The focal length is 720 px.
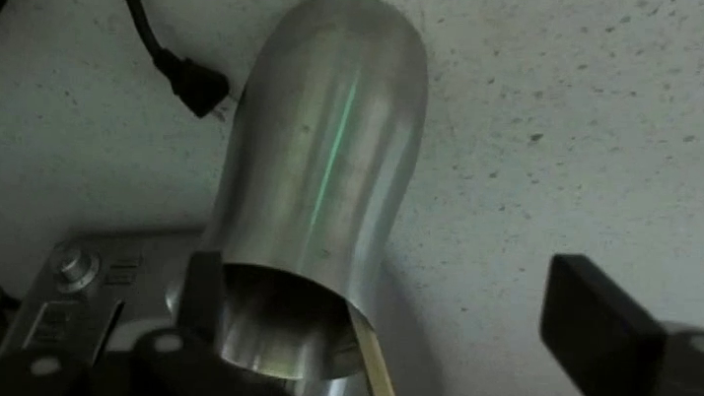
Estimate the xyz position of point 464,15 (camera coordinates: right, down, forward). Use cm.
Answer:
(4.9, -8.2, 33.5)

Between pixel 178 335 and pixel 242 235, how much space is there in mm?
134

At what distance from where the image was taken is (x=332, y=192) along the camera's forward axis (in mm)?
267

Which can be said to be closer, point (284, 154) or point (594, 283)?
point (594, 283)

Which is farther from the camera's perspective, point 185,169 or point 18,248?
point 18,248

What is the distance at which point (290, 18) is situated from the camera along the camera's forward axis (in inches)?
13.26

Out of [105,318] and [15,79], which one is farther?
[105,318]

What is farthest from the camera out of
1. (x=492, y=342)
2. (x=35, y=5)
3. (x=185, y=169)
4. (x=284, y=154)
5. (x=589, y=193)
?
(x=492, y=342)

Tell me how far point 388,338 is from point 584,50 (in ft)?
0.763

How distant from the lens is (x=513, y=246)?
450 millimetres

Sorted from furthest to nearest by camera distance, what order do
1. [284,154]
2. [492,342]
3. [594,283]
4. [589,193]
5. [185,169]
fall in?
[492,342]
[185,169]
[589,193]
[284,154]
[594,283]

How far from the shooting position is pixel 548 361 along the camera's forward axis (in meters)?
0.537

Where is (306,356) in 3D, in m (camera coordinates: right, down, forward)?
(-0.019, 0.064, 0.293)

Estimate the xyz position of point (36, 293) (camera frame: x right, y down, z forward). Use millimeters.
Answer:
(-223, 68, 487)

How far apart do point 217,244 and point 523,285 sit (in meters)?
0.274

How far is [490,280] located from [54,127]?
0.296 m

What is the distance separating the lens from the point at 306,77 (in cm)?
29.9

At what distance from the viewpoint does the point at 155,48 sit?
0.356 m

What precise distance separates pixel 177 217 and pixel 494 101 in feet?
0.766

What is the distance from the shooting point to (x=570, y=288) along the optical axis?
0.518ft

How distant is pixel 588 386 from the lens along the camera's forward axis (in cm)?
15.0

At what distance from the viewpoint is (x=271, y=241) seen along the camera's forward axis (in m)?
0.246

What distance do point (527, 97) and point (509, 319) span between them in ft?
0.640
